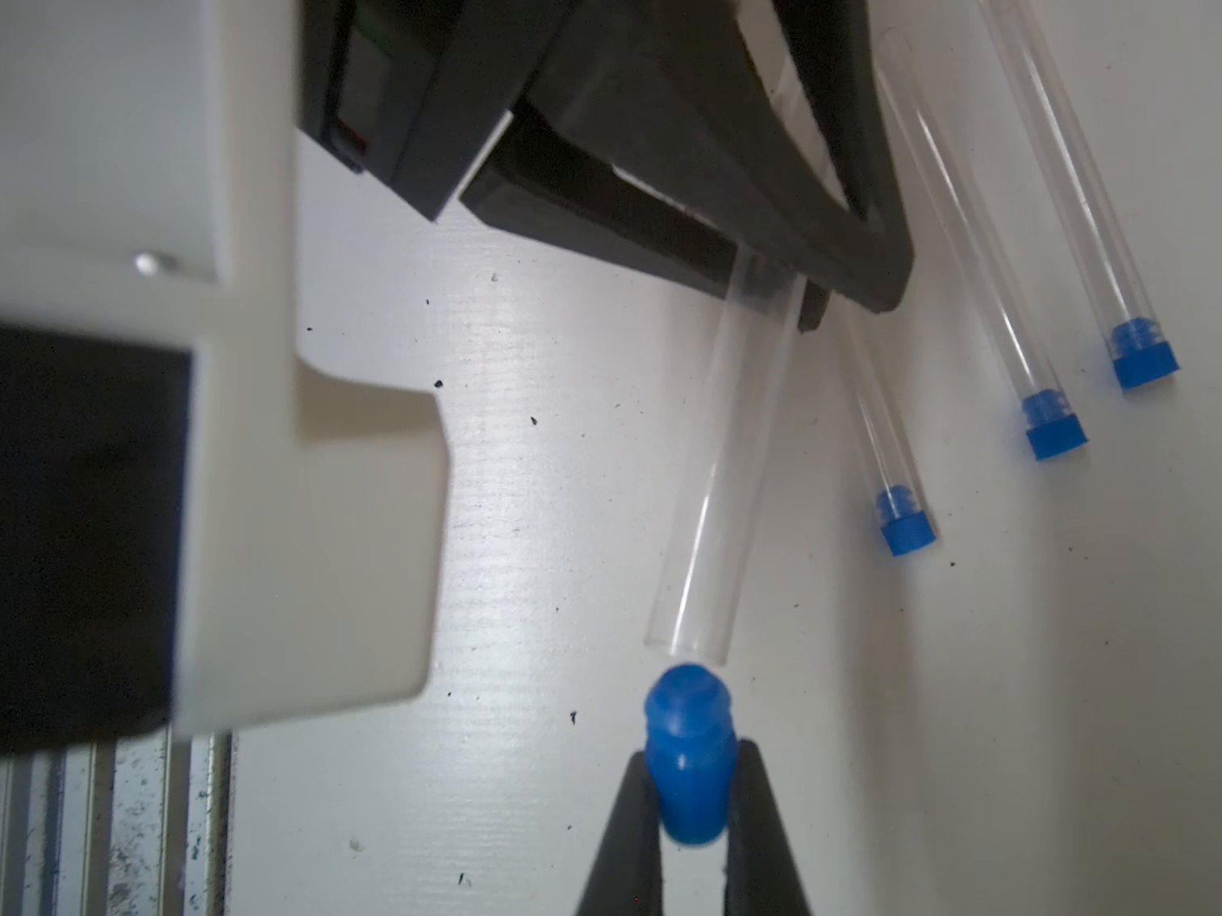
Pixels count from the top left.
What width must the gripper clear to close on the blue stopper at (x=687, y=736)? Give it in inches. That'd be about 0.6 inches.
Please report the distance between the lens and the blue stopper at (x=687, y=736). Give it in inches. Somewhere near 3.2 inches.
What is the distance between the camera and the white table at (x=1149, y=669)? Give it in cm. About 18.9 centimeters.
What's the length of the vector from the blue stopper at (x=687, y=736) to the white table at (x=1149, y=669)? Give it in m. approx 0.198 meters
